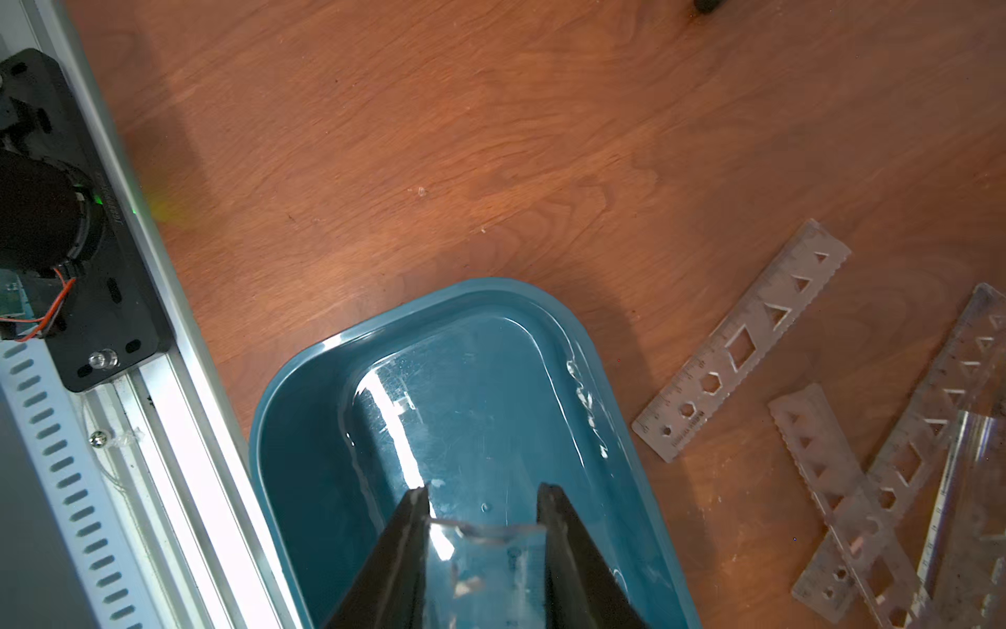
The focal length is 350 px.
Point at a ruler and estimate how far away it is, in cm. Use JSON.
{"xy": [812, 256], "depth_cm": 21.3}
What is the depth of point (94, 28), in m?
0.222
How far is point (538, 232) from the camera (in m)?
0.218
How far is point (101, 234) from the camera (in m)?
0.220
